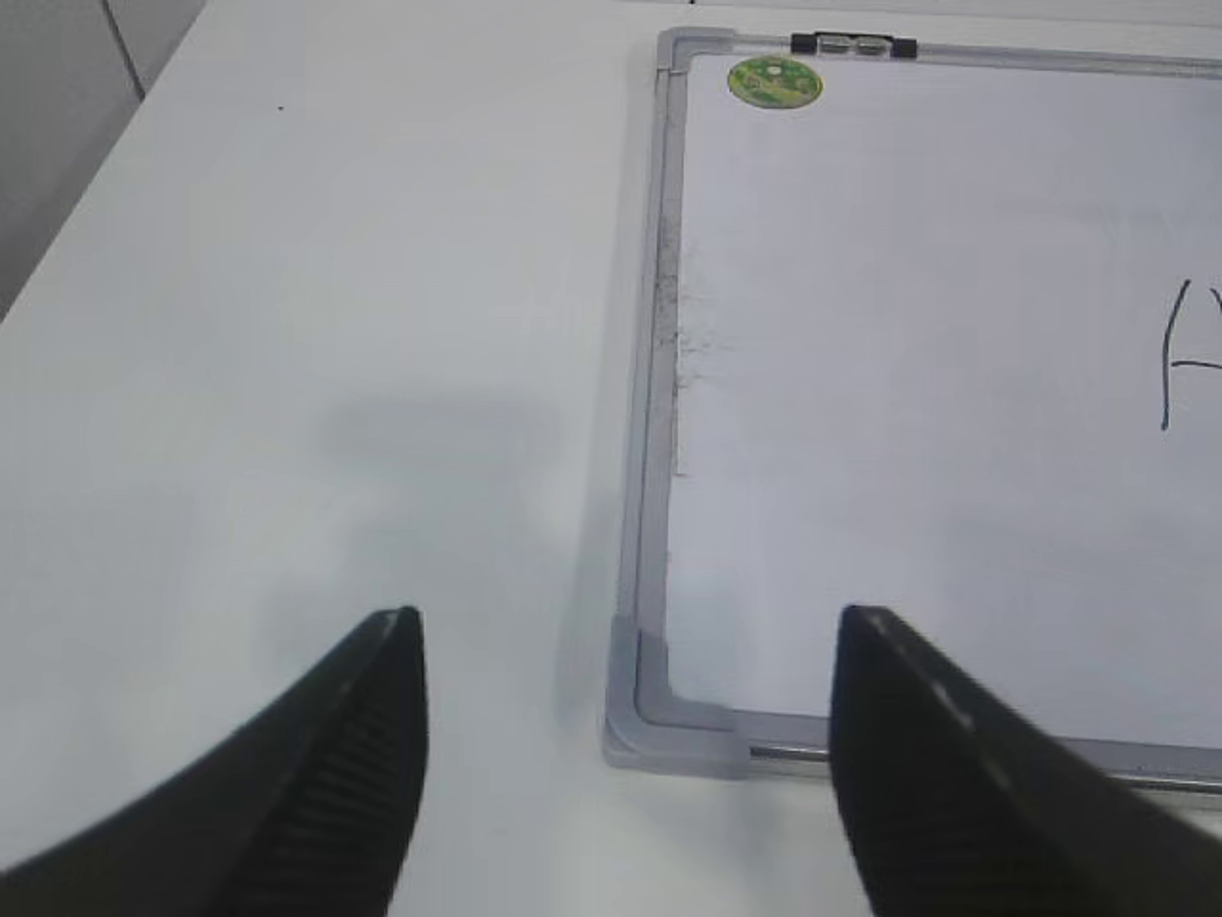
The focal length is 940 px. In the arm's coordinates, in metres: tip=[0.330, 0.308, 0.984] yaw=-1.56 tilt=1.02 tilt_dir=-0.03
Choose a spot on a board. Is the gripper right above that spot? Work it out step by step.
Board: at (917, 421)
Going straight down, the gripper lands: below the image
Error right in the image ~ 0.130 m
Error up in the image ~ 0.184 m
Image right, in the arm's axes = (cos(yaw), sin(yaw)) = (cos(-1.56), sin(-1.56)) = (0.011, -1.000)
Image up, in the arm's axes = (-sin(yaw), cos(yaw)) = (1.000, 0.011)
Move = error right * image right + error up * image up = 0.130 * (0.011, -1.000) + 0.184 * (1.000, 0.011) = (0.185, -0.128) m
New position = tip + move = (0.330, 0.308) + (0.185, -0.128) = (0.515, 0.180) m
Distance to move = sqrt(0.185**2 + (-0.128)**2) = 0.225 m
Lined up (within 0.02 m)? 0.225 >= 0.02, so no
